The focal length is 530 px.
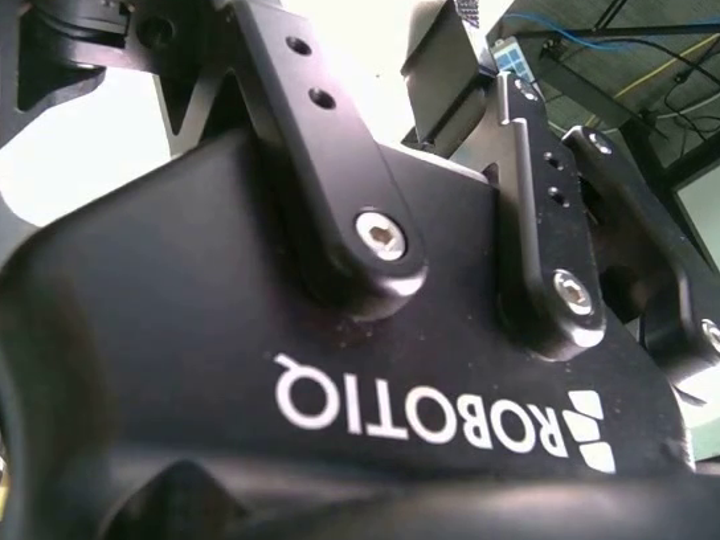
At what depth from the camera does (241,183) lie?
0.080 m

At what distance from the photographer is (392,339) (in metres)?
0.075

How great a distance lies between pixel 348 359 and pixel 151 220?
0.104 feet

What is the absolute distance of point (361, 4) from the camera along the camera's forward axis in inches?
12.26

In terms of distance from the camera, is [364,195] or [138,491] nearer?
[138,491]

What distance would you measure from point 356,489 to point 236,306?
2.7 centimetres

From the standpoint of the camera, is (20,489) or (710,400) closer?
(20,489)

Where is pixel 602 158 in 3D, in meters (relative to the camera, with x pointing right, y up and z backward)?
(0.062, 0.029, -0.136)

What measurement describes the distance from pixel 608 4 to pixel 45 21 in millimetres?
1375

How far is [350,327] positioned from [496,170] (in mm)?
62

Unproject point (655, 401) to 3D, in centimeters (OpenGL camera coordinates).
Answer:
(5.4, -2.4, -9.6)

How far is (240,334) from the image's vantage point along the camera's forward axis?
6.5 centimetres

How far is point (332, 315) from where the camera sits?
0.073 metres

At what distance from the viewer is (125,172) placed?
0.419 m

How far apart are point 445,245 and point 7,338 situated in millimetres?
66

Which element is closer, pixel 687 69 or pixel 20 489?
pixel 20 489

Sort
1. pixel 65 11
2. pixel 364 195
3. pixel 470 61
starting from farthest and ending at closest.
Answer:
pixel 470 61 → pixel 65 11 → pixel 364 195

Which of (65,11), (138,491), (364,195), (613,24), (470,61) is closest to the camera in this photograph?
(138,491)

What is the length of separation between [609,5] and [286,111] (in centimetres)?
138.5

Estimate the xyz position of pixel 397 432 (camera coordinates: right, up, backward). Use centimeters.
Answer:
(0.5, -2.1, -6.7)

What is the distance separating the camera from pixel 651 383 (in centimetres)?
9.9

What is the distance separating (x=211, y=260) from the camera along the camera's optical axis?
69 millimetres

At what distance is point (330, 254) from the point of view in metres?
0.070
